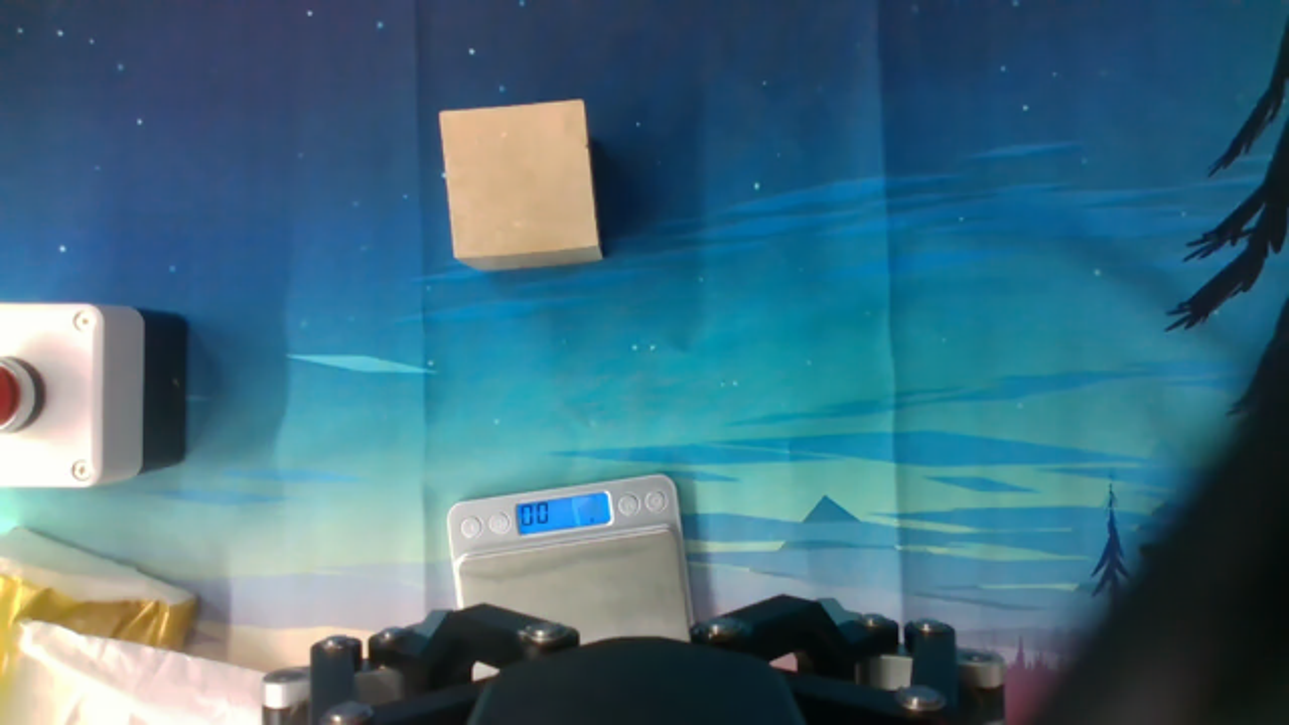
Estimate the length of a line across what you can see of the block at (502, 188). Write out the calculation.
Actual span ≈ 5.9 cm
Endpoints: (447, 194), (591, 179)
Span in the image = sqrt((591 - 447)^2 + (194 - 179)^2) = 145 px
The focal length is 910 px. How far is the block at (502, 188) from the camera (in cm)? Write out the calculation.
Depth = focal length * actual span / span in the image = 910 * 5.9 / 145 = 37.0 cm
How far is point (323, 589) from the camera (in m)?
0.42
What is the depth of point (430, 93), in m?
0.43
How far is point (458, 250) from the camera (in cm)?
37.0
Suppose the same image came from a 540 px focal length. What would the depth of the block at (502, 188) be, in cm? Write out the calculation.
Depth = focal length * actual span / span in the image = 540 * 5.9 / 145 = 22.0 cm
